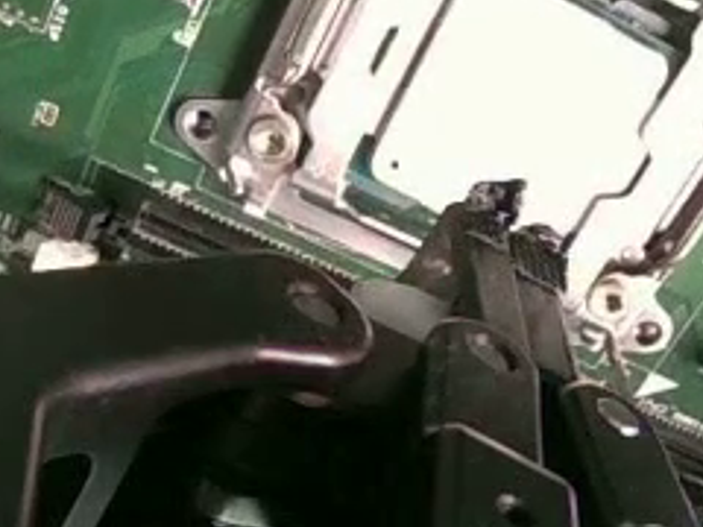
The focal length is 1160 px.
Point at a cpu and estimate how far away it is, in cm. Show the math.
Position in the image: (511, 86)
Opposite edges: (418, 59), (630, 178)
Apparent size = √((630 - 418)² + (178 - 59)²) = 243 px
True size ≈ 4.3 cm
Distance from the camera = focal length × true size / apparent size = 1160 × 4.3 / 243 = 20.5 cm
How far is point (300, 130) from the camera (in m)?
0.202
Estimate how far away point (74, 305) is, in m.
0.094
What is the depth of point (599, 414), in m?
0.119
